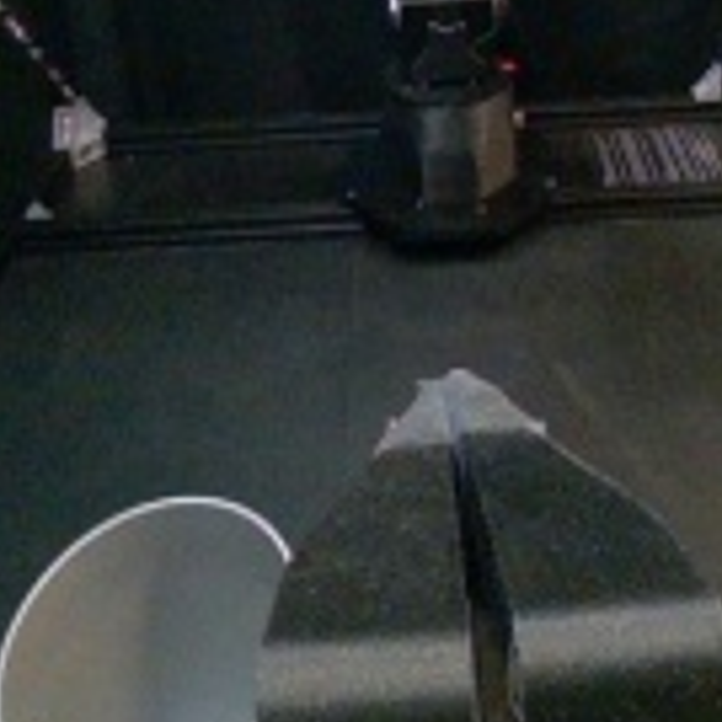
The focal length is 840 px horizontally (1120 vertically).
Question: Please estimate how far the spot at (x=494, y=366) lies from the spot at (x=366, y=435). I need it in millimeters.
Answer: 116mm

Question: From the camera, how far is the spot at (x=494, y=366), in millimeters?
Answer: 649mm

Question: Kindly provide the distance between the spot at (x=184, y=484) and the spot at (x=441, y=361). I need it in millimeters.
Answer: 203mm

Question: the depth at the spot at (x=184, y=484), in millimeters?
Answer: 599mm

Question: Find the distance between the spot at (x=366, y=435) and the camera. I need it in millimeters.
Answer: 601mm

